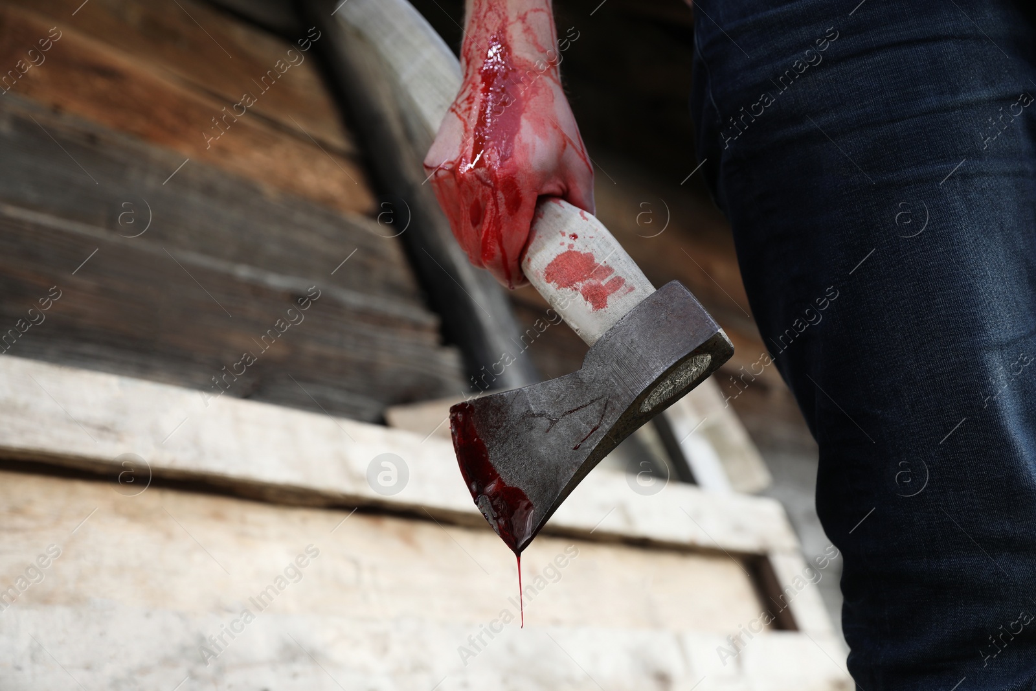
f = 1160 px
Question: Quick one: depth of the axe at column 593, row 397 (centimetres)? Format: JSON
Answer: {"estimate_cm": 57.0}

